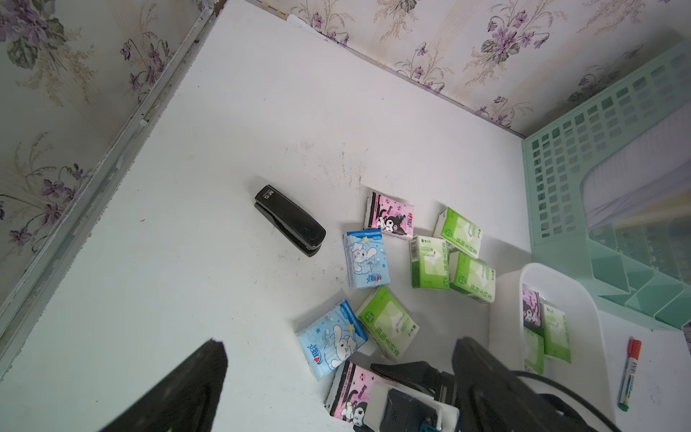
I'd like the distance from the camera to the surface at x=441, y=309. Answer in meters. Along the camera's viewing axis, the surface at x=441, y=309 is 0.375 m out.
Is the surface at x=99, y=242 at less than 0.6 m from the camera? yes
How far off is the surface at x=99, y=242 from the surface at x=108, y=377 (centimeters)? Taking depth into account, the surface at x=108, y=377 and the surface at x=99, y=242 are 13.2 cm apart.
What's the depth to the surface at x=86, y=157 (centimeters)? From the viewpoint of this photo, the surface at x=86, y=157 is 31.1 cm away.
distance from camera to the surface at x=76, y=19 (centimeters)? The surface at x=76, y=19 has a depth from the camera of 25.7 cm.
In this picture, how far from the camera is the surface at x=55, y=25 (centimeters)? The surface at x=55, y=25 has a depth from the camera of 24.1 cm.
